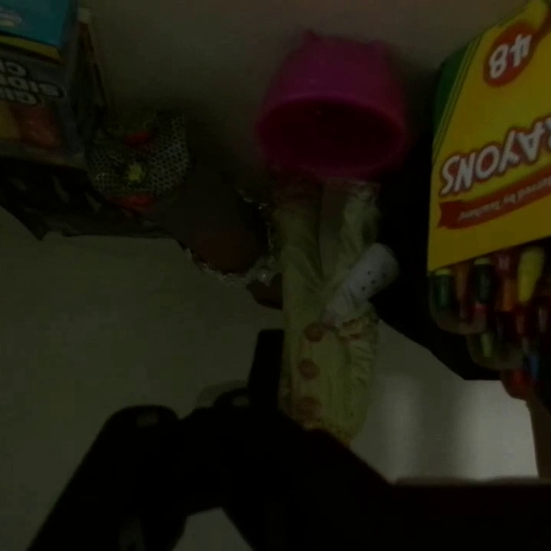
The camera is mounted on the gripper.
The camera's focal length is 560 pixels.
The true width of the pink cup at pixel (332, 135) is 0.05 m.
